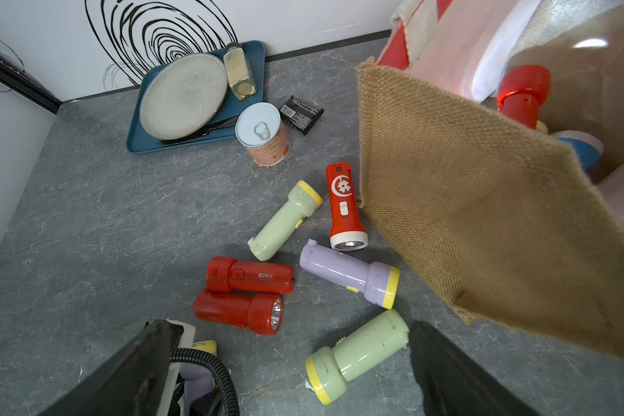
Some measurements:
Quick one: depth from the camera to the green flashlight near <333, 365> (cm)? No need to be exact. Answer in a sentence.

The green flashlight near <333, 365> has a depth from the camera of 27 cm.

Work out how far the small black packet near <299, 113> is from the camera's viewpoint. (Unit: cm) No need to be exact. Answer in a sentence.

The camera is separated from the small black packet near <299, 113> by 43 cm.

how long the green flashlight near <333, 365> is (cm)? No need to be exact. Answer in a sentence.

The overall length of the green flashlight near <333, 365> works out to 12 cm.

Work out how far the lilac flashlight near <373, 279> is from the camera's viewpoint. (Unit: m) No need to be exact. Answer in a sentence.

From the lens, the lilac flashlight near <373, 279> is about 0.29 m away.

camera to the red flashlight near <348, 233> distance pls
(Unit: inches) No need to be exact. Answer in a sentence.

The estimated depth of the red flashlight near <348, 233> from the camera is 12 in.

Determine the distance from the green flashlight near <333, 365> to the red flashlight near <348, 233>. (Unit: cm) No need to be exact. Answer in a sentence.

The vector from the green flashlight near <333, 365> to the red flashlight near <348, 233> has a length of 14 cm.

